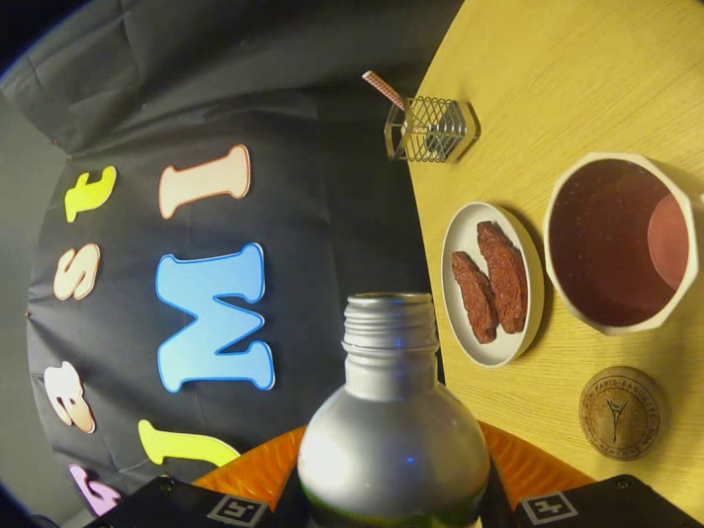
Operator: Guess how far the cup @ (x=620, y=242) is from the lens.
A) 6.6 centimetres B) 13.2 centimetres
Robot: B
Operator: Tell me how far into the scene the bottle @ (x=392, y=462) sits, measured from the camera.
A) 4.3 centimetres B) 12.4 centimetres C) 7.3 centimetres
Robot: C
Operator: Give the depth of the spot at (x=247, y=342) relative to the camera.
A) 88.9 centimetres B) 40.5 centimetres C) 60.0 centimetres
Robot: C
Operator: Let me check the distance from the coaster @ (x=620, y=412) to the bottle @ (x=392, y=462).
A) 19.5 centimetres B) 13.5 centimetres
Robot: A
Operator: Taking the spot at (x=674, y=300) as the reference, how far behind it is the coaster @ (x=620, y=412) in depth?
A) 4.8 centimetres B) 8.2 centimetres C) 13.9 centimetres
Robot: B
